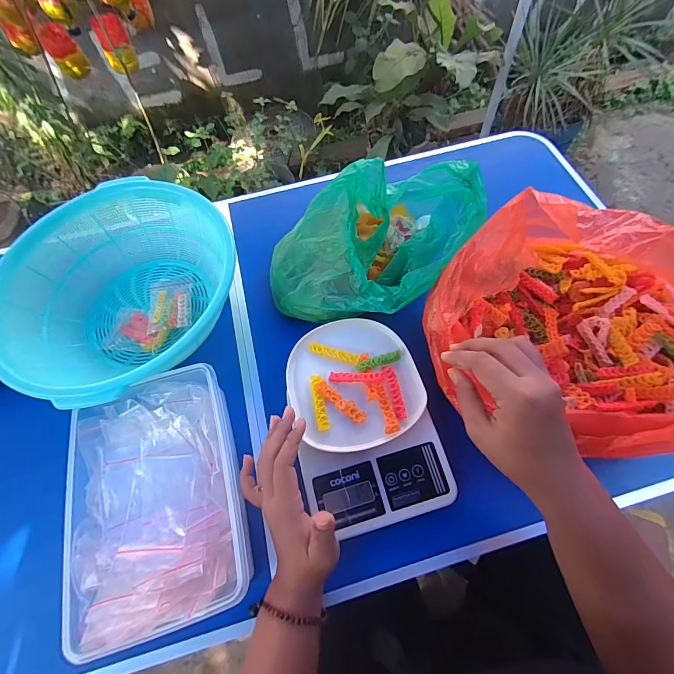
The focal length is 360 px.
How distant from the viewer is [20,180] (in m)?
1.606

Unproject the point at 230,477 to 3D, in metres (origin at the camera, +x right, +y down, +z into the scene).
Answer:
(-0.107, 0.141, 0.375)

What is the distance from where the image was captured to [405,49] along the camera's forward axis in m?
1.100

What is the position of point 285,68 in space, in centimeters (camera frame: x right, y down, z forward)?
(-22.3, -116.9, 153.9)

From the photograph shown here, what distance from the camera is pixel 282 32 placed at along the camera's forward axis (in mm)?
1438

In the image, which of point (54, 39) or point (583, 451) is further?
point (54, 39)

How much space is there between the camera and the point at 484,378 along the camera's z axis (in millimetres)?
283

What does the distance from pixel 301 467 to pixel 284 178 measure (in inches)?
49.57

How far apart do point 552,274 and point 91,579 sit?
1.916ft

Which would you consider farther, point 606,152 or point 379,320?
point 606,152

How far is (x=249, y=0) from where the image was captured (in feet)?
4.400

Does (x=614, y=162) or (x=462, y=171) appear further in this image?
(x=614, y=162)

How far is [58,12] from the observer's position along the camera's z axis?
944 millimetres

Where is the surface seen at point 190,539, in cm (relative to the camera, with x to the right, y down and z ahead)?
(-13.7, 18.9, 35.4)

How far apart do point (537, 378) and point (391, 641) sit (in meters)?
0.293

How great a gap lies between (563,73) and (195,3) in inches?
53.17

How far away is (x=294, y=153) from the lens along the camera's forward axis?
4.923ft

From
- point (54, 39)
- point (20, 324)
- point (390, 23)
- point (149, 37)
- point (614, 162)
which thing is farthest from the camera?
point (614, 162)

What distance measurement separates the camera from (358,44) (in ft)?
4.150

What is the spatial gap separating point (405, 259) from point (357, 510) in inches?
12.56

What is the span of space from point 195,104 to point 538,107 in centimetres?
142.7

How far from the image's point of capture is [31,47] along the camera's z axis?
1.106 metres

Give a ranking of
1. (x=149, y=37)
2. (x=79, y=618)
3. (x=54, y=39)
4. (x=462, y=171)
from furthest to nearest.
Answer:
(x=149, y=37) → (x=54, y=39) → (x=462, y=171) → (x=79, y=618)
